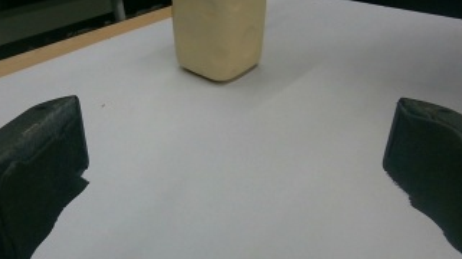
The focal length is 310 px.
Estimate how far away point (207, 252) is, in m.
0.189
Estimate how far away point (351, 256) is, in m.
0.186
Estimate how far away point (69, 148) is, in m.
0.080
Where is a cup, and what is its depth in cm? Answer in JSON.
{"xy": [218, 3], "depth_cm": 29.0}
